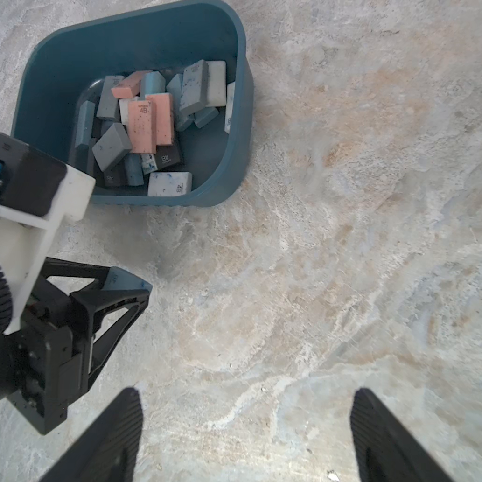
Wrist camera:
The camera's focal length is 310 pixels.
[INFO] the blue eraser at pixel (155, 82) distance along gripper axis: 278 millimeters
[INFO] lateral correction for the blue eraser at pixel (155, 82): Left
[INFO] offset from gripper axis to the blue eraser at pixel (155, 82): 96 millimeters to the left, 68 millimeters up
